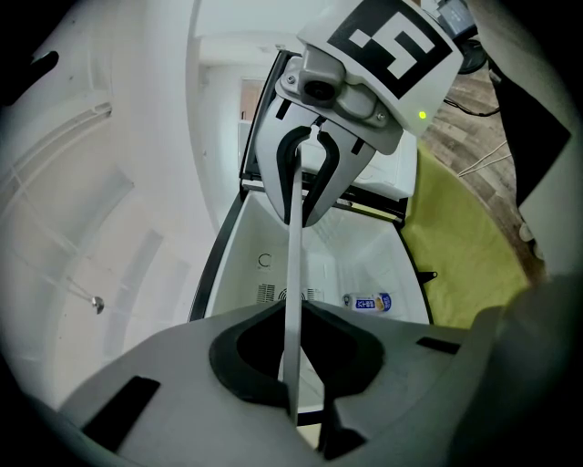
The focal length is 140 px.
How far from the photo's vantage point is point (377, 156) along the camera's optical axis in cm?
26.8

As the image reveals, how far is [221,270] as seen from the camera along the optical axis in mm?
185

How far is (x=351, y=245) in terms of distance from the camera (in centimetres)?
43.6

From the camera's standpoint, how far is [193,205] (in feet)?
5.941

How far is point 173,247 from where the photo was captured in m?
2.193

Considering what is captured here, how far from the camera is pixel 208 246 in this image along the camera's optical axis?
7.854 feet

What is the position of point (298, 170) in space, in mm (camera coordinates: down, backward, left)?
(-58, -121, -6)

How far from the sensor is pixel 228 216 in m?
0.244

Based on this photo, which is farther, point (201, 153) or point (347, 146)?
point (201, 153)

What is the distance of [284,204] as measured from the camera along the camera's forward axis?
0.128 m

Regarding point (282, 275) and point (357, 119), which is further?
point (282, 275)

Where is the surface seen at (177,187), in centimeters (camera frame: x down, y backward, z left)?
(-62.5, -150.9, 157.7)

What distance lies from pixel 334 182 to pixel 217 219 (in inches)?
112.10

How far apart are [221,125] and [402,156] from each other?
3.059 metres

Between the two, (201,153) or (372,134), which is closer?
(372,134)

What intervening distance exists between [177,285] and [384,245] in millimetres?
2795

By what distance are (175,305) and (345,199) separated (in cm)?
274.0
